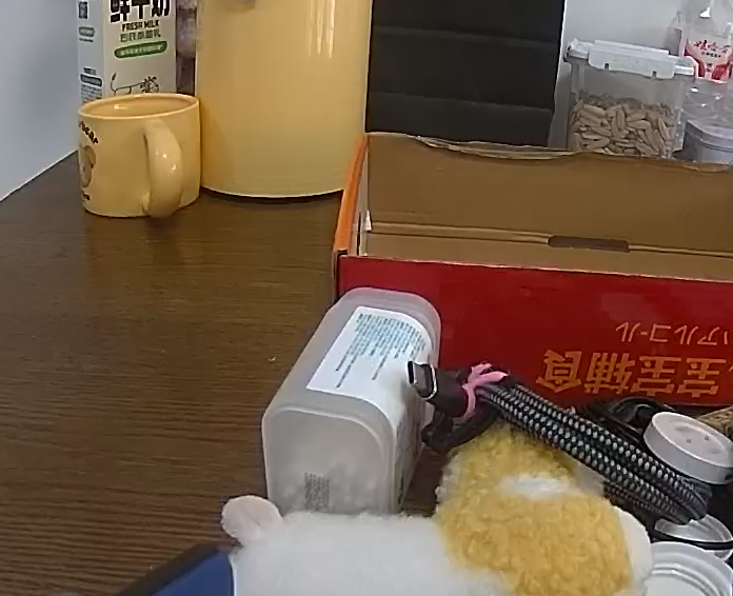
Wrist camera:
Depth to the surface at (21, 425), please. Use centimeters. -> 32.7 cm
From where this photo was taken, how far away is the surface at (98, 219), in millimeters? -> 571 mm
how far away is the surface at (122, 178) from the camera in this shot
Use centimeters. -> 55.5 cm
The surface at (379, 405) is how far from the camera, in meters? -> 0.235 m
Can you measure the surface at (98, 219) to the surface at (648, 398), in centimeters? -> 42.0 cm
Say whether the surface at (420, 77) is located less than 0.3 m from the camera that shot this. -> no
